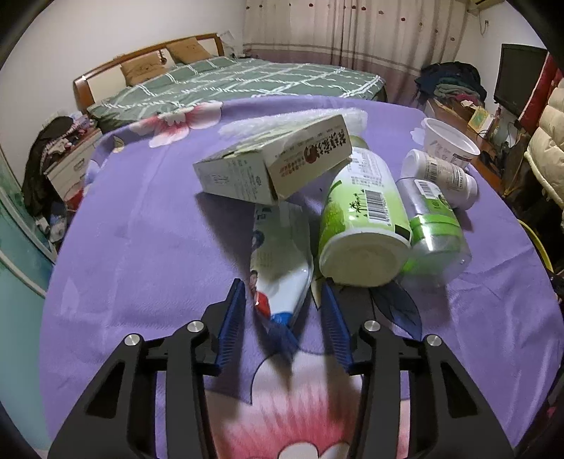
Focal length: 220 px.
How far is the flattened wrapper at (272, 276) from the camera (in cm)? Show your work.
Actual size ≈ 3.5 cm
Edges: (249, 275), (311, 280)
Apparent size = √((311 − 249)² + (280 − 275)²) = 62 px
Distance = focal length × actual size ÷ apparent size = 220 × 3.5 ÷ 62 = 12.4 cm
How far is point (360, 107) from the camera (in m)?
0.311
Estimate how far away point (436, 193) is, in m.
0.125
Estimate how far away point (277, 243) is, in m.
0.132
